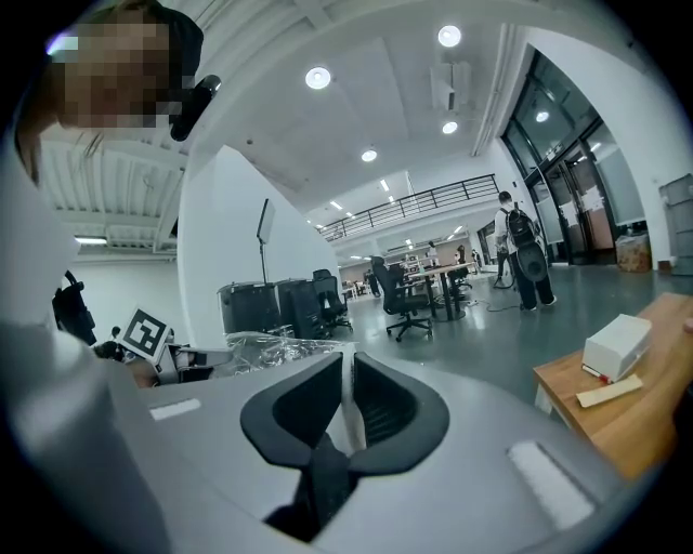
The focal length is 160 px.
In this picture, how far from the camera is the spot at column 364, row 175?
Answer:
~6.424 m
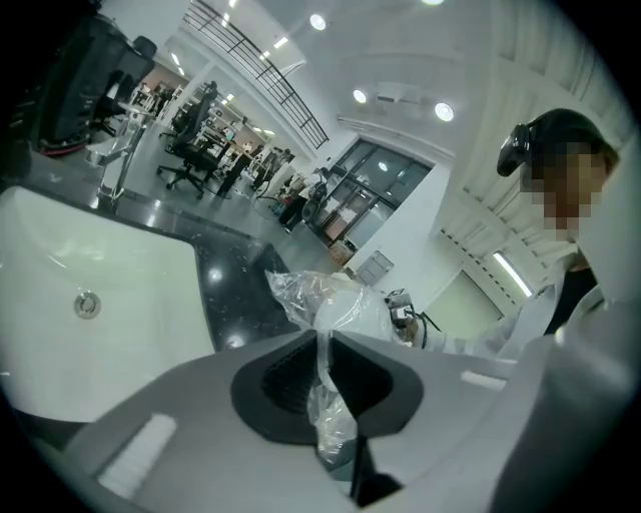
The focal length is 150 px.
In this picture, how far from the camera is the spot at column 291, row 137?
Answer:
~4.904 m
